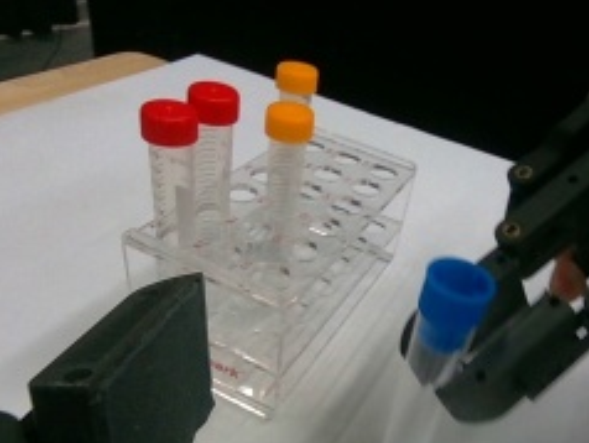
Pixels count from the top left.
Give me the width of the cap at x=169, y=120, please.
Maybe 0.8 inches.
